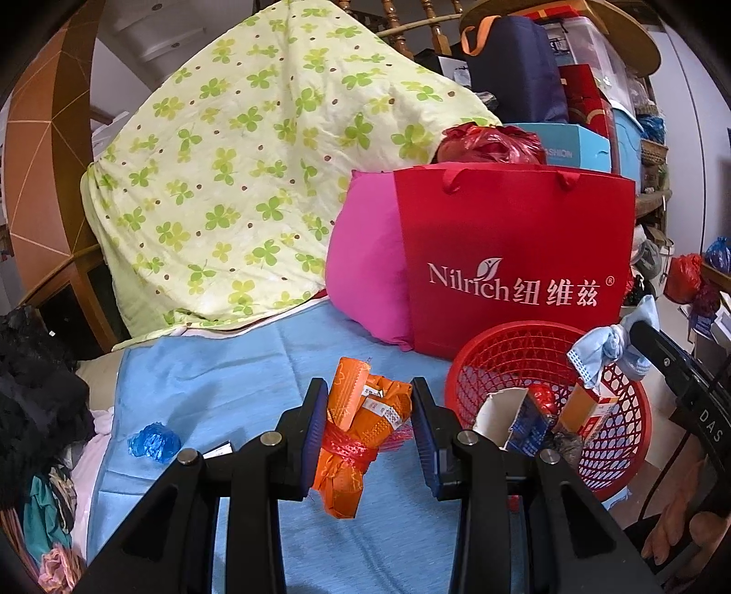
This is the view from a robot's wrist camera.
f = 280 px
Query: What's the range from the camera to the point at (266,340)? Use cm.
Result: approx. 68.5 centimetres
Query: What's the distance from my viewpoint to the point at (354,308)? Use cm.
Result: approx. 60.8 centimetres
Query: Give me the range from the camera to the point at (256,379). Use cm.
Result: approx. 54.4 centimetres
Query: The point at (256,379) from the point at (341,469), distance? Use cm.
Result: approx. 49.8 centimetres
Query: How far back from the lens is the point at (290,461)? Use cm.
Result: approx. 6.9 centimetres
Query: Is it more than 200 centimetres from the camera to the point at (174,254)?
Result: no
